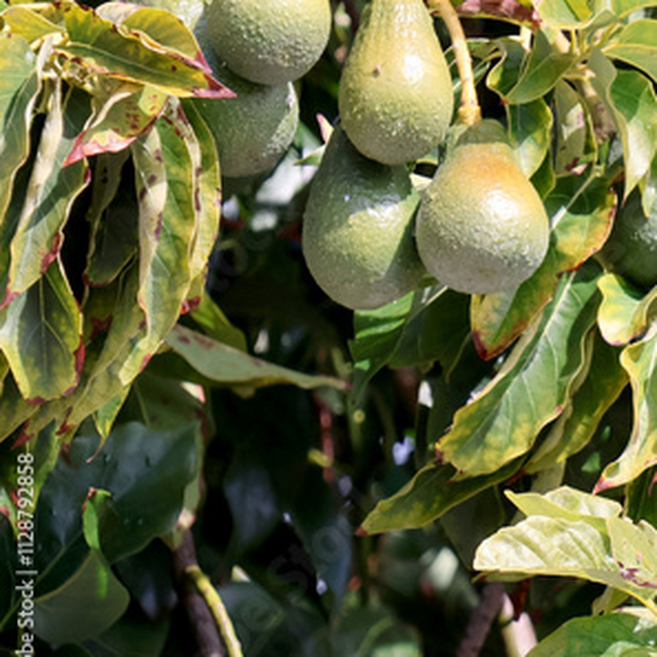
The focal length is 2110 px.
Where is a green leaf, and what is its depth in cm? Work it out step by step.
Position in the image: (164, 226)
Endpoints: (151, 352), (167, 116)
Size in the image = sqrt((167 - 151)^2 + (352 - 116)^2) = 237 px
True size: about 11.8 cm
Distance = focal length * true size / size in the image = 2110 * 11.8 / 237 = 105.1 cm
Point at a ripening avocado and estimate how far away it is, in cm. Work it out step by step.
Position in the image: (361, 228)
Endpoints: (339, 124), (374, 306)
Size in the image = sqrt((374 - 339)^2 + (306 - 124)^2) = 185 px
True size: about 9.7 cm
Distance = focal length * true size / size in the image = 2110 * 9.7 / 185 = 110.6 cm
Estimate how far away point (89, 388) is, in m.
1.08
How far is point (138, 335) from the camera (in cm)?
106.3
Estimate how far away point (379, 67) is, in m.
1.08
